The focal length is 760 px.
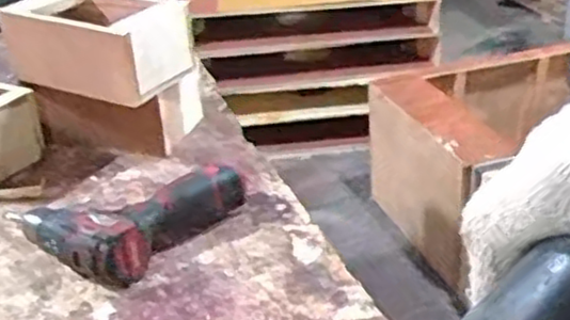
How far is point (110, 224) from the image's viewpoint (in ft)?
2.308

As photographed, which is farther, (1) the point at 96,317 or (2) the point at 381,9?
(2) the point at 381,9

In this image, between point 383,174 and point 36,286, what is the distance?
1236 mm

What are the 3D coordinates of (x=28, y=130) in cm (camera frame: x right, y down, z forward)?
(-30.0, -3.4, 89.8)

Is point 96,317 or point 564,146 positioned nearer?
point 564,146

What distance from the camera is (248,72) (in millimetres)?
2257

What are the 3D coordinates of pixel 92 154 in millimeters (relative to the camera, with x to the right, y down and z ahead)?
(-235, -7, 931)

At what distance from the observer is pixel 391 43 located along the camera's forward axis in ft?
7.335

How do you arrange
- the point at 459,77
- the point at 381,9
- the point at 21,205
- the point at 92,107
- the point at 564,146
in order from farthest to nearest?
the point at 381,9
the point at 459,77
the point at 92,107
the point at 21,205
the point at 564,146

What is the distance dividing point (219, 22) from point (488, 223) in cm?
206.9

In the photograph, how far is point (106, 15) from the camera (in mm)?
968

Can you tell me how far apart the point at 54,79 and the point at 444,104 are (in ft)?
3.646

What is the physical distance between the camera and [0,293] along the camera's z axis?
2.340 feet

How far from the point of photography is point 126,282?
70.0 centimetres

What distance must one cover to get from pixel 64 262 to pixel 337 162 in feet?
5.117

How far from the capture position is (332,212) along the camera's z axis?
6.796ft

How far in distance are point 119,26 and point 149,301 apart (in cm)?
30.4

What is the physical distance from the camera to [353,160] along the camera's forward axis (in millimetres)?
2252

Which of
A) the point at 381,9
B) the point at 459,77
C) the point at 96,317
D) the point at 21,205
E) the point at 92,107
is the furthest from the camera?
the point at 381,9

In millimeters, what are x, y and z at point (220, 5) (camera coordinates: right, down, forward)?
(-197, -473, 2330)

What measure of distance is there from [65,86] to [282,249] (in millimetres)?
343

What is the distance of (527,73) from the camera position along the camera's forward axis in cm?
201.6

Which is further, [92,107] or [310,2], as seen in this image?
[310,2]
